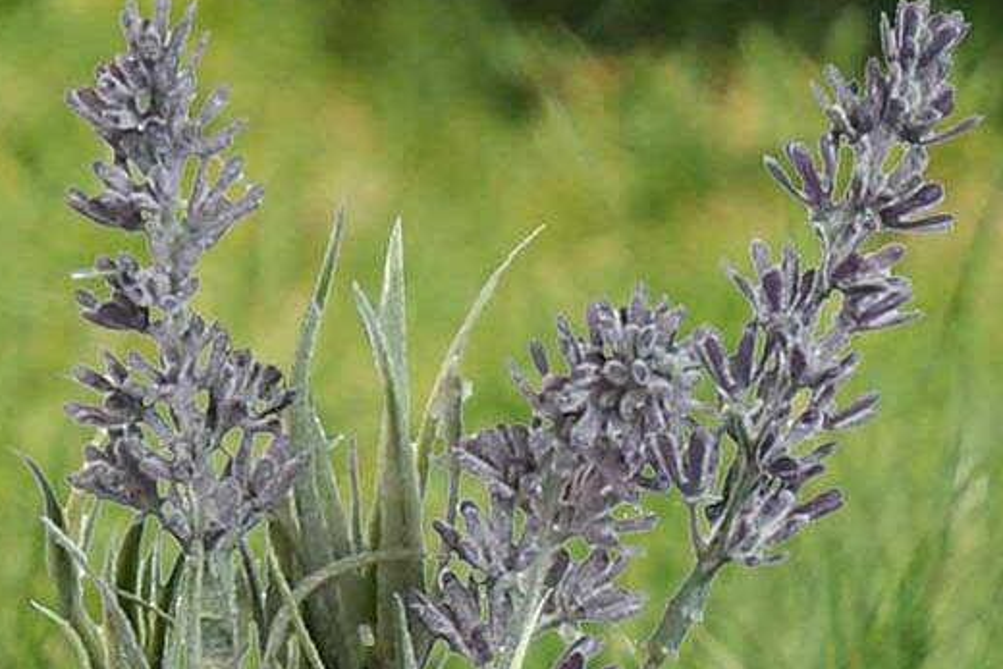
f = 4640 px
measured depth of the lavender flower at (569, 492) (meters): 0.635
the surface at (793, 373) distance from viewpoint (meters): 0.622
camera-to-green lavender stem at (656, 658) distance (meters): 0.636
